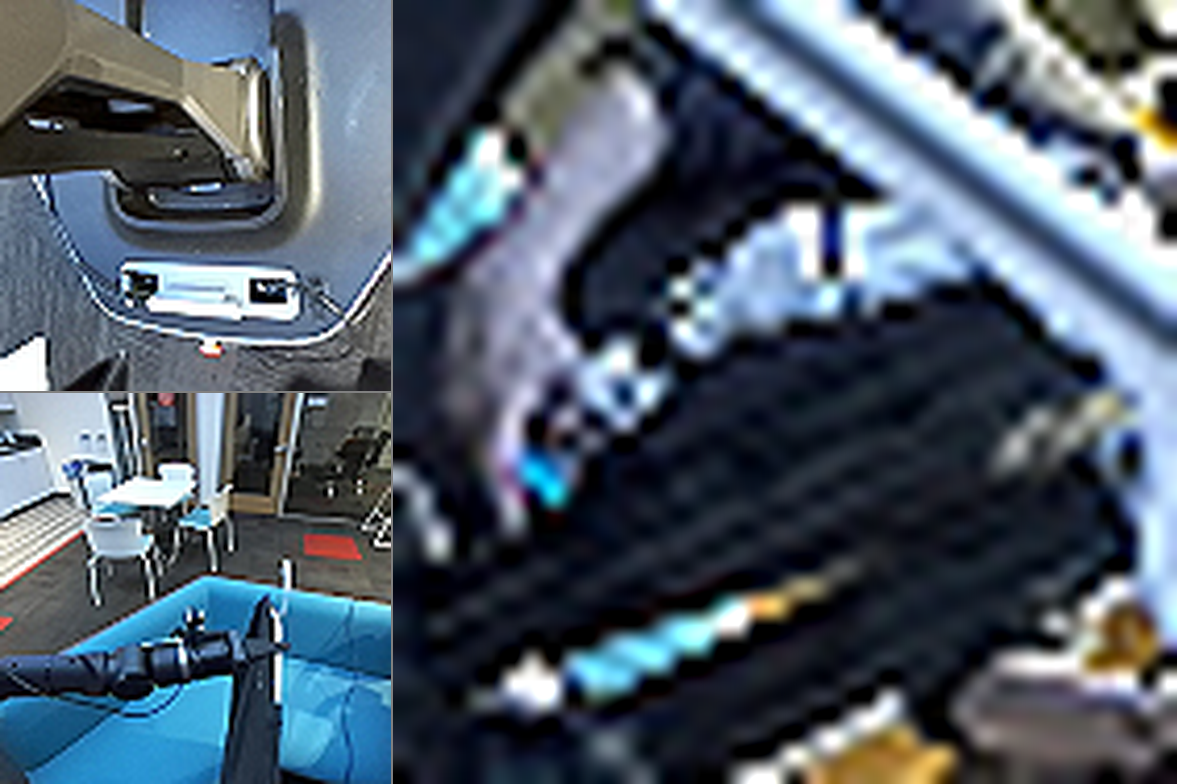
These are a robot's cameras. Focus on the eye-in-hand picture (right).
**For this image, determine the depth of the point at 402,699. Use centimetres.**
The camera is 106.2 centimetres from the point at 402,699.

**need distance the person seen at 868,456 to the point at 608,400
Use centimetres.**
Looks like 16.0 centimetres.

**Tell me how far into the scene the person seen at 868,456 sits, measured from the camera. Use centimetres.**
104.5 centimetres from the camera.

**Quick check: how far is the point at 999,383 from the point at 402,699, in centimetres?**
About 40.1 centimetres apart.

**what is distance between the point at 608,196 and the point at 495,737
Use centimetres.**
About 35.1 centimetres apart.

**Is the gap between the camera and the point at 608,196 smaller than 70 centimetres? Reply YES or NO.**
NO.

**Quick one: depth of the point at 439,643, in centimetres?**
Somewhere near 107.2 centimetres.

**Report the depth value at the point at 608,400. Use centimetres.**
The camera is 104.5 centimetres from the point at 608,400.

